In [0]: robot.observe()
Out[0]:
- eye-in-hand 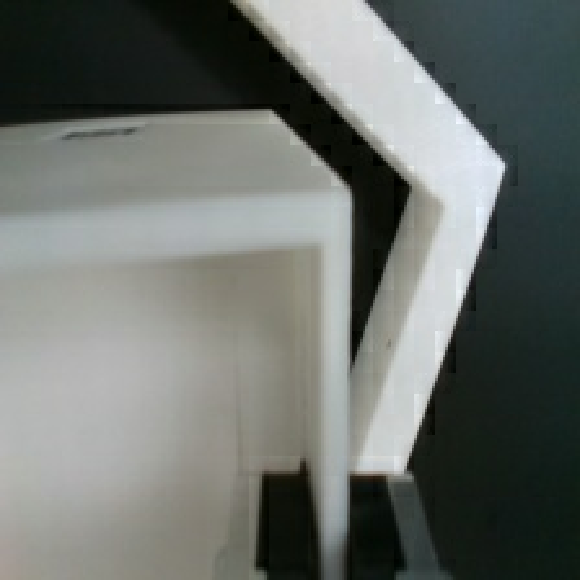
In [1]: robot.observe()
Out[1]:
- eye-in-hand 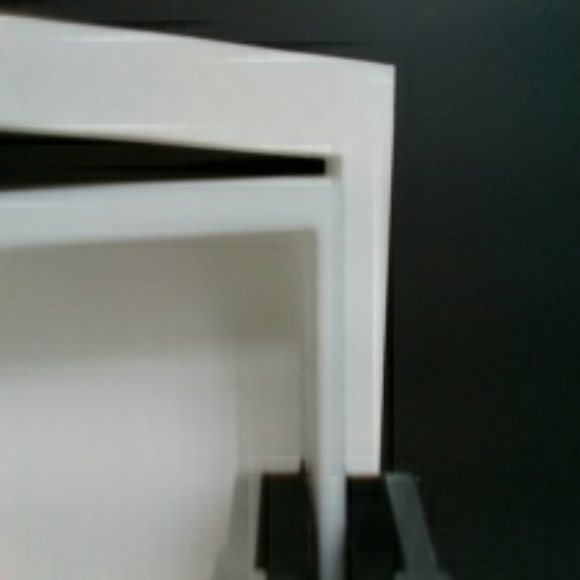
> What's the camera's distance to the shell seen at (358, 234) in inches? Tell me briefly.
It's 6.3 inches away.
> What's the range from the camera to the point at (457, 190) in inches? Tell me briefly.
I'd estimate 7.7 inches.
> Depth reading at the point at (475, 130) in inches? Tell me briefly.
Looks like 7.7 inches.
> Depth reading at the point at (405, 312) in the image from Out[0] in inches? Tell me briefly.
Around 6.7 inches.
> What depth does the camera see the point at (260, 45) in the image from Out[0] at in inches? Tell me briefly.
Its depth is about 6.6 inches.
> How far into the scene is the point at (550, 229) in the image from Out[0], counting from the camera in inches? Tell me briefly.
Roughly 8.1 inches from the viewpoint.
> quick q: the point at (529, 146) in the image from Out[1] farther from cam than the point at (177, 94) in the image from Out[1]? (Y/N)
Y
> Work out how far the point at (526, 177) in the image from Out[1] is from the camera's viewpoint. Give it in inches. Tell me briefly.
Somewhere near 7.9 inches.
